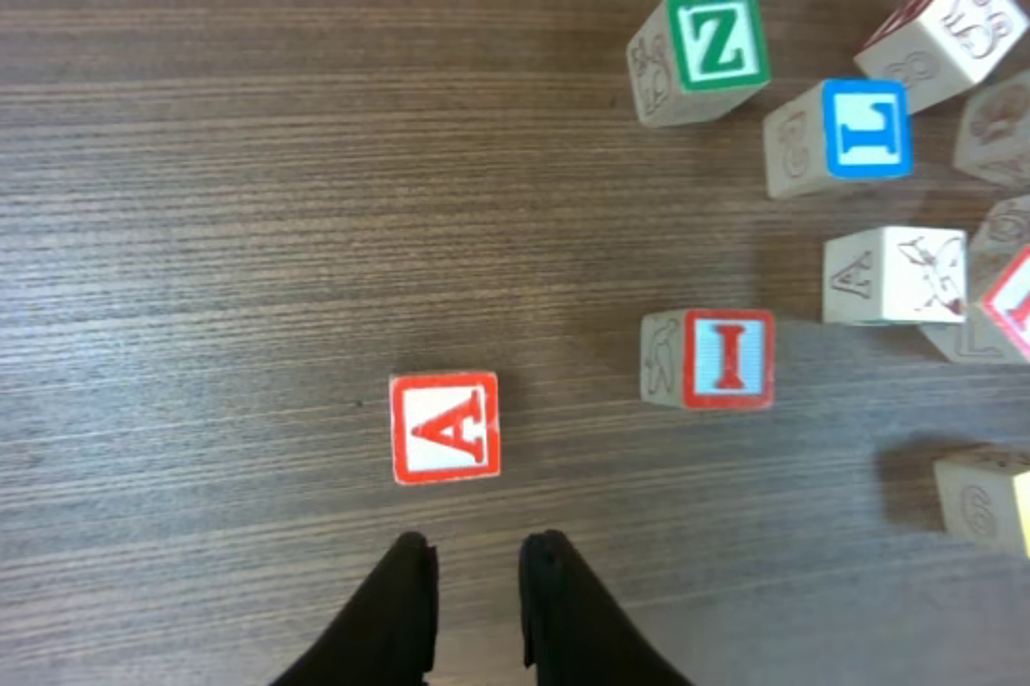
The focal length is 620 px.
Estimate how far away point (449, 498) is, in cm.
20.2
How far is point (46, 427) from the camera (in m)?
0.18
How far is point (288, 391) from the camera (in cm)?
19.5
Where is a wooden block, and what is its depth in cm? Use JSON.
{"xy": [897, 277], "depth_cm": 19.5}
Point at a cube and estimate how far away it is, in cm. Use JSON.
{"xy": [445, 427], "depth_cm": 17.2}
